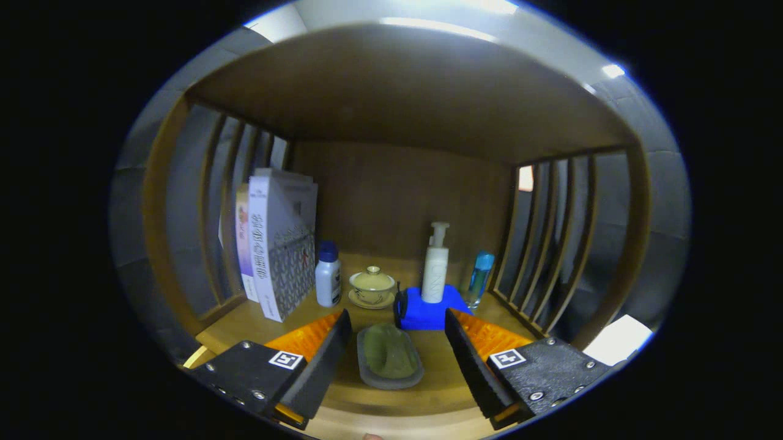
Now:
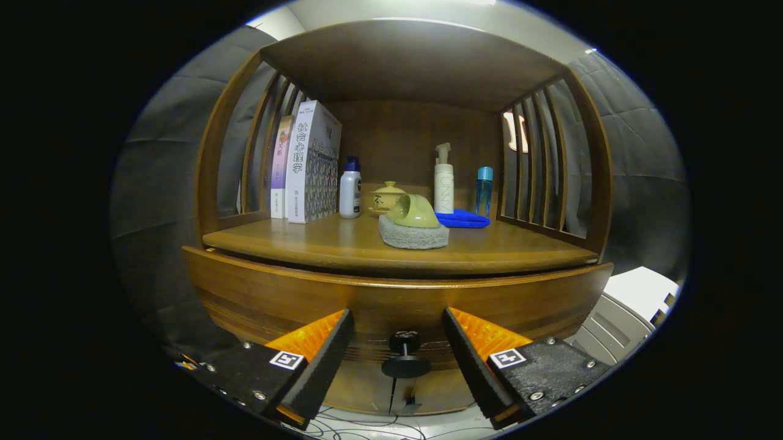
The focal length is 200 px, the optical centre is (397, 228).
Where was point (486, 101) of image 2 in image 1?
[503, 155]
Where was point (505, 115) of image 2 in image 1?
[522, 171]
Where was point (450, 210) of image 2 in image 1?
[438, 298]
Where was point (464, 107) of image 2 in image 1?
[473, 157]
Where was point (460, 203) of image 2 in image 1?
[452, 278]
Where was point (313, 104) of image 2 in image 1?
[265, 182]
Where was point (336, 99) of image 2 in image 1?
[312, 138]
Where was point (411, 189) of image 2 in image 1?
[398, 266]
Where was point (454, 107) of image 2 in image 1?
[461, 156]
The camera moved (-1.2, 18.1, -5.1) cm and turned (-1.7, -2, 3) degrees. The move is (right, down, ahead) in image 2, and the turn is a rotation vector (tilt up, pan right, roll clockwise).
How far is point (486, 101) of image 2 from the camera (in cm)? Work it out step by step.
Same point in image 1: (503, 155)
Lens distortion: too large to triangulate
Depth ≈ 37.2 cm
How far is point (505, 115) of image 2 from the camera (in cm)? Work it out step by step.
Same point in image 1: (522, 171)
Lens distortion: too large to triangulate
Depth ≈ 40.6 cm
